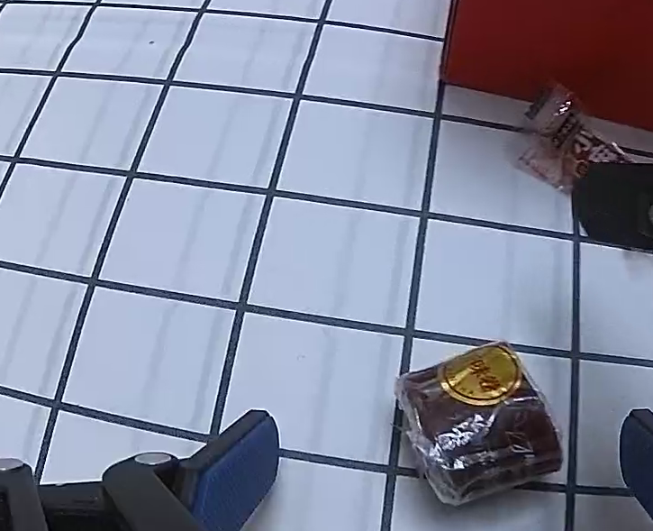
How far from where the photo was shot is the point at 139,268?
0.198 m

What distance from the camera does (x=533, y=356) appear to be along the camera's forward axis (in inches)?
7.16

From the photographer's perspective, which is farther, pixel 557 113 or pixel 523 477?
pixel 557 113

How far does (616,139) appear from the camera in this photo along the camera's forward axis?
0.706ft

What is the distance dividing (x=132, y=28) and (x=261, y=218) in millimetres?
105

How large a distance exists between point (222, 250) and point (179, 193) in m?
0.026

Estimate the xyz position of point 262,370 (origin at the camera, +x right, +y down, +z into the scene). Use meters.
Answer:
(-0.018, 0.028, 0.183)

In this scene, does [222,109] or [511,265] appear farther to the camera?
[222,109]

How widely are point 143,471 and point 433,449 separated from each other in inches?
2.58

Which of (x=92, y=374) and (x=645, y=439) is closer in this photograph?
(x=645, y=439)

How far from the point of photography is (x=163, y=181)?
213 mm

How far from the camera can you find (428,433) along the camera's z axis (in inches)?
5.58

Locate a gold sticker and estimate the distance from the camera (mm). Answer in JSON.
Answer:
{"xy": [484, 376], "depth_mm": 149}

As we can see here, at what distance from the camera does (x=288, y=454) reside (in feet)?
0.564

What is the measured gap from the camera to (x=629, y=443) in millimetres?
130

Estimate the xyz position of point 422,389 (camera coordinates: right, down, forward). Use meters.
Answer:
(0.021, 0.028, 0.148)

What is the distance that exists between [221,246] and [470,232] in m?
0.075

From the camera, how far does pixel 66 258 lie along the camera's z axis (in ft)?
0.659
